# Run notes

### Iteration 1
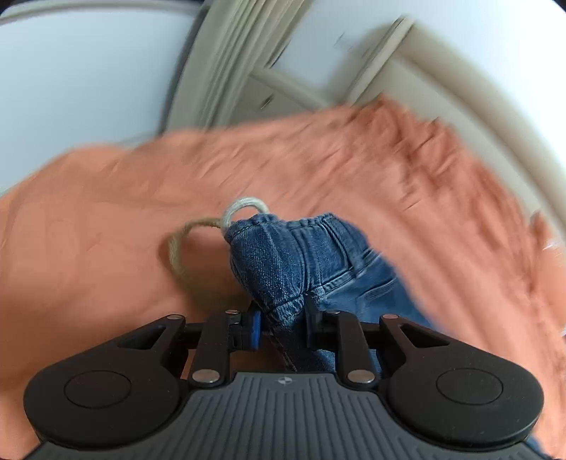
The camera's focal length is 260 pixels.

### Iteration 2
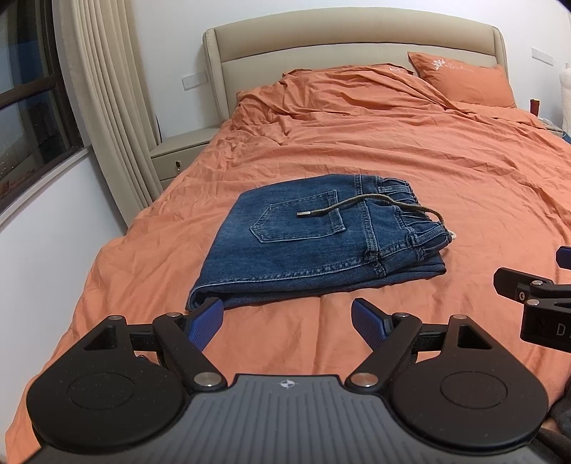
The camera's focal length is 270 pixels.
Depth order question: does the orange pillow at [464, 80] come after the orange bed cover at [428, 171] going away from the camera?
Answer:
Yes.
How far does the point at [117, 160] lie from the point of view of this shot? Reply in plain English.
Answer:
In camera coordinates, the point at [117, 160] has a depth of 1057 millimeters.
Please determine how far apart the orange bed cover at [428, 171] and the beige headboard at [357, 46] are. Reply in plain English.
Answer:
The orange bed cover at [428, 171] and the beige headboard at [357, 46] sit about 1131 millimeters from each other.
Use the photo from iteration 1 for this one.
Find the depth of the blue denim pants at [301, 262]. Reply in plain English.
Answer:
The range from the camera to the blue denim pants at [301, 262] is 139 millimeters.
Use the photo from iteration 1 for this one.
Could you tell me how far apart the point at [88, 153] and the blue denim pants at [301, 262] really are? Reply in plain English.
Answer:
The actual distance between the point at [88, 153] and the blue denim pants at [301, 262] is close to 224 millimeters.
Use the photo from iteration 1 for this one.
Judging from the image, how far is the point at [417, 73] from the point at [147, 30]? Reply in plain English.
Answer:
A straight line from the point at [417, 73] to the point at [147, 30] would be 1176 millimeters long.
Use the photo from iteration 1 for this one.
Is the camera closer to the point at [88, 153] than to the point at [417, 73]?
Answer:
Yes.
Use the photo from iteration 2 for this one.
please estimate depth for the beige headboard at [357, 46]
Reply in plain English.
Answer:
The beige headboard at [357, 46] appears at a camera distance of 1178 millimeters.
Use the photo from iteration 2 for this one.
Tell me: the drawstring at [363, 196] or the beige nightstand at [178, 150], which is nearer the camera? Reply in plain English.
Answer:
Of the drawstring at [363, 196] and the beige nightstand at [178, 150], the shallower in depth is the drawstring.
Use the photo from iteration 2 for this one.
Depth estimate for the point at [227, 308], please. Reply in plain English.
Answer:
Looking through the camera, the point at [227, 308] is about 313 millimeters away.
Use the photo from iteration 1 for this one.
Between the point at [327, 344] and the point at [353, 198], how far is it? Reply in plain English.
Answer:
The point at [353, 198] and the point at [327, 344] are 319 millimeters apart.
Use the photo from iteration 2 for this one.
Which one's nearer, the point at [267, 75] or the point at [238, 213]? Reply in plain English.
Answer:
Of the point at [267, 75] and the point at [238, 213], the lower depth value goes to the point at [238, 213].
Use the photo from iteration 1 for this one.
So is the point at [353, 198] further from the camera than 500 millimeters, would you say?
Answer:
No.
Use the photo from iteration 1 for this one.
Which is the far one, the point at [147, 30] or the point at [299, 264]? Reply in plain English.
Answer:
From the camera's viewpoint, the farther of the point at [147, 30] and the point at [299, 264] is the point at [147, 30].
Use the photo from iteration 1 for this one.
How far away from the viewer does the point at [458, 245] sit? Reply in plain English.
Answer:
From the lens, the point at [458, 245] is about 544 millimeters away.
